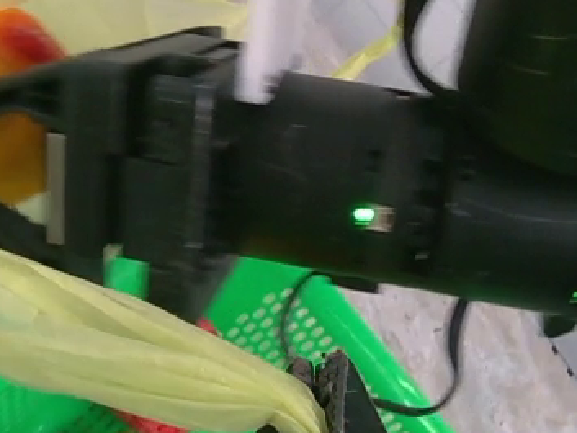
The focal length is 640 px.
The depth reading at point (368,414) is 0.076 m.
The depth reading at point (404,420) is 0.384 m.
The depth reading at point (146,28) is 0.288 m.
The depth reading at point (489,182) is 0.150 m.
